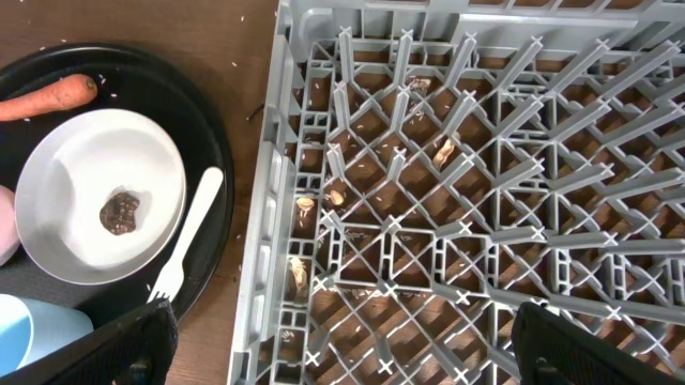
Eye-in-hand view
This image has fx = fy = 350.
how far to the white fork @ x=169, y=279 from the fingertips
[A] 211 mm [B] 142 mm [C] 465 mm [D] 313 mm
[D]
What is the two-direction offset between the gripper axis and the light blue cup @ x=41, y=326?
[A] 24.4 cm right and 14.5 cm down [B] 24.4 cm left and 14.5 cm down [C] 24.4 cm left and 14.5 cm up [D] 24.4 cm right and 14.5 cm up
[B]
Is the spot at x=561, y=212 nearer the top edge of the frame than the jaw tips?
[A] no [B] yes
[B]
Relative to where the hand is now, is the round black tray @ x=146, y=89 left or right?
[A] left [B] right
[A]
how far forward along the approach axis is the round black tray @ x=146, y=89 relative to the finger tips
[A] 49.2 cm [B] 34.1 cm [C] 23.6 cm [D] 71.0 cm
[B]
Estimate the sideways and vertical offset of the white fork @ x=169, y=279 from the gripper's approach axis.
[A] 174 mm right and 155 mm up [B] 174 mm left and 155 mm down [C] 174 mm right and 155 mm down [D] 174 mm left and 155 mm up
[B]
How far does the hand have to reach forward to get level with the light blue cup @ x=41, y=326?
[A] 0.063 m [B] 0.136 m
[B]
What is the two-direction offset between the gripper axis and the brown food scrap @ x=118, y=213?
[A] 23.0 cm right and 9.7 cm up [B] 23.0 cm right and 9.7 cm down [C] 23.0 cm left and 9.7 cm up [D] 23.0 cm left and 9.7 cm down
[D]
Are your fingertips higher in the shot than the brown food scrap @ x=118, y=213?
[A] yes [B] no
[B]
